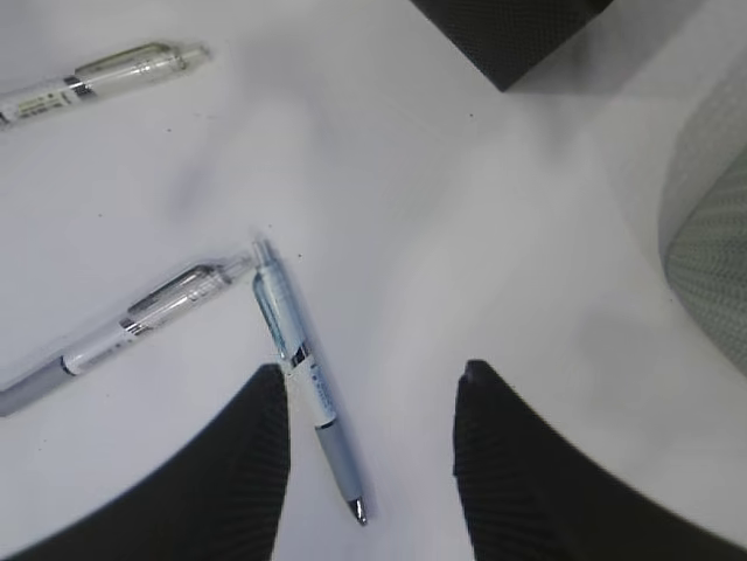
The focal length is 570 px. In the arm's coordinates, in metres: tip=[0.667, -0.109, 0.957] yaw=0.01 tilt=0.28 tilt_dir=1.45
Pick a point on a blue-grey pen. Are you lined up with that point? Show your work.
Blue-grey pen: at (306, 374)
Spot straight below the gripper: (352, 260)
Error right in the image ~ -0.024 m
Error up in the image ~ -0.053 m
Image right, in the arm's axes = (cos(yaw), sin(yaw)) = (cos(0.01), sin(0.01)) = (1.000, 0.010)
Image up, in the arm's axes = (-sin(yaw), cos(yaw)) = (-0.010, 1.000)
Move = error right * image right + error up * image up = -0.024 * (1.000, 0.010) + (-0.053) * (-0.010, 1.000) = (-0.023, -0.053) m
New position = tip + move = (0.667, -0.109) + (-0.023, -0.053) = (0.644, -0.162) m
Distance to move = sqrt((-0.023)**2 + (-0.053)**2) = 0.058 m
Lined up (within 0.02 m)? 0.058 >= 0.02, so no
